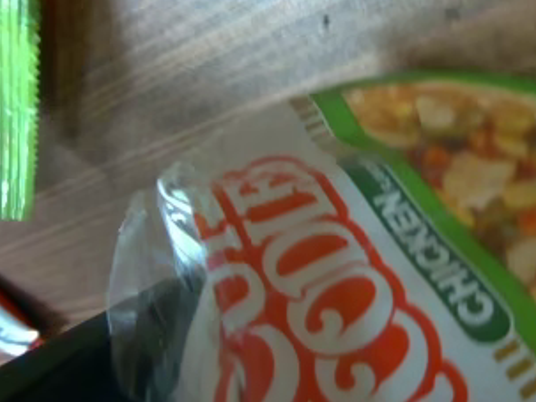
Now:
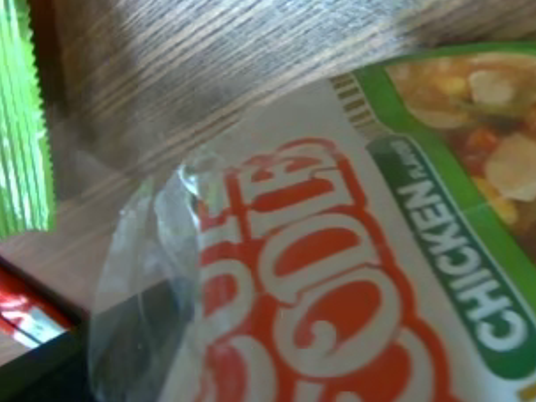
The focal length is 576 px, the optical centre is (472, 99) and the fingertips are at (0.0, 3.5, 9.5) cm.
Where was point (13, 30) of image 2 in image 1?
[21, 34]
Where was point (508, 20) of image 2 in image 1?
[476, 62]
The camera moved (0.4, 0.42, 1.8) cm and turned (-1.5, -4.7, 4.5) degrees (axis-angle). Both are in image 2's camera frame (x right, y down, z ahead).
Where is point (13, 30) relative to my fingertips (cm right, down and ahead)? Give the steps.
Same point in image 1: (21, 34)
Lens distortion: small
Corrected for the turn = (21, 34) rotated by (1.5, 4.7, -4.5) degrees = (88, 55)
Disparity in x = 88 - 13 = 75 px
Pixels from centre = 88 - 472 = -384 px
Depth = (focal length * move right - pixels from centre * move ahead) / disparity = (576 * 0.4 - (-384) * 1.8) / 75 = (230.4 - (-691.2)) / 75 = 921.6 / 75 = 12.3 cm
Right of the camera = (x - centre x) * depth / focal length = (13 - 472) * 12.3 / 576 = -9.8 cm
Down from the camera = (y - centre y) * depth / focal length = (30 - 99) * 12.3 / 576 = -1.5 cm
Offset = (right, down, depth) - fingertips = (-9.8, -1.5, 12.3) - (0.0, 3.5, 9.5) = (-9.8, -5.0, 2.8) cm
Would closing now pinch that exact spot? no
